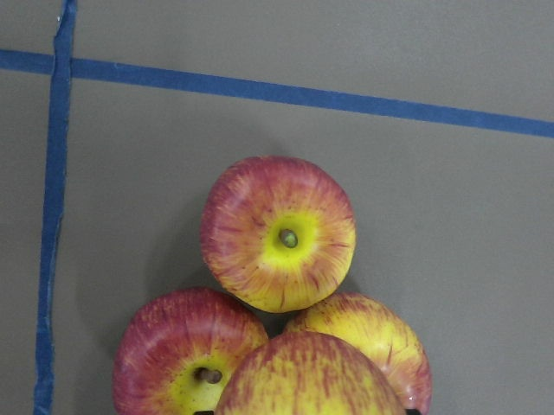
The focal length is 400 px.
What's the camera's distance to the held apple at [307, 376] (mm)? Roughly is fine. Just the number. 121
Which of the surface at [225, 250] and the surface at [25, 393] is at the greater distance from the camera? surface at [25, 393]
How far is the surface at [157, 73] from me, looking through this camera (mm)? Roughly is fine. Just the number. 206
